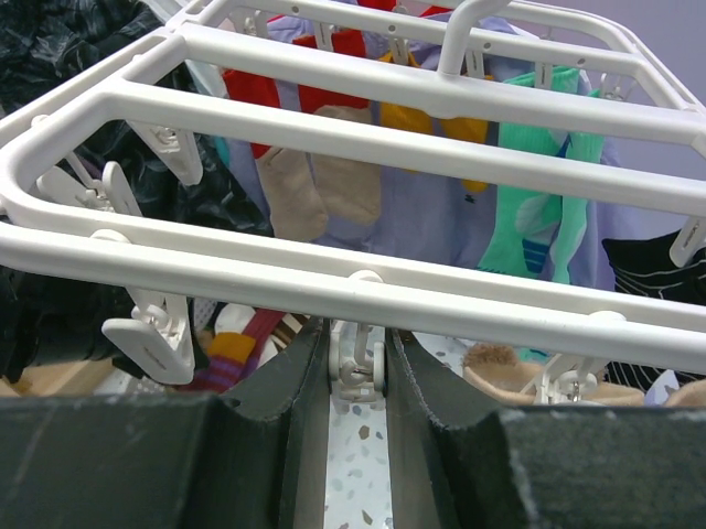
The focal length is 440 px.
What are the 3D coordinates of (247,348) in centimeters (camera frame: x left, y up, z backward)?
(16.2, -11.0, -61.4)

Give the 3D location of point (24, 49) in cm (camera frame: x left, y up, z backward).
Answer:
(36.2, 23.9, -46.1)

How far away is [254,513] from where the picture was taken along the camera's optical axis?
0.159 ft

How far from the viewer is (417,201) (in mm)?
581

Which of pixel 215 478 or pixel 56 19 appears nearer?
pixel 215 478

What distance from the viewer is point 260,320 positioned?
2.112ft

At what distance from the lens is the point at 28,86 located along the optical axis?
1.605ft

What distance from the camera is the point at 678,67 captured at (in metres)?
0.500

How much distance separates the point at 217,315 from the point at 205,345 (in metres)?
0.057

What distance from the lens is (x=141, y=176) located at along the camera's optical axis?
563 millimetres

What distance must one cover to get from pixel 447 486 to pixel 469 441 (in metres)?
0.015

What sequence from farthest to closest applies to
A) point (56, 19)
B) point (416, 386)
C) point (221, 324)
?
point (221, 324), point (56, 19), point (416, 386)

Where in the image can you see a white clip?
(357, 375)

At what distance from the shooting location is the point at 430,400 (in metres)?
0.076

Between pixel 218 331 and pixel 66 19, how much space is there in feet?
1.375

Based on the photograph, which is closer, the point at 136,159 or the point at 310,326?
the point at 310,326

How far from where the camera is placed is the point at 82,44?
43.2cm

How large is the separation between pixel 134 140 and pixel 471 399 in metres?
0.564
